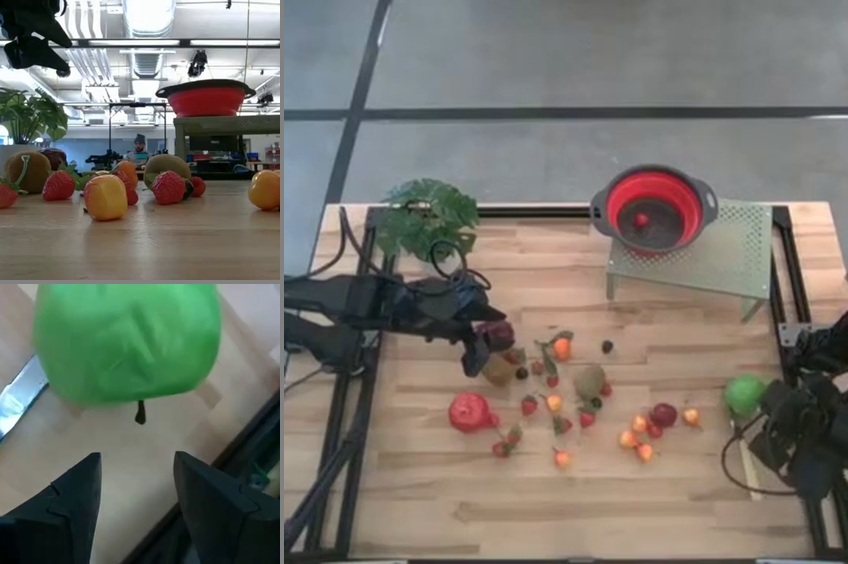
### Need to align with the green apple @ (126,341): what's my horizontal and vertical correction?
Left by 8 mm / up by 52 mm.

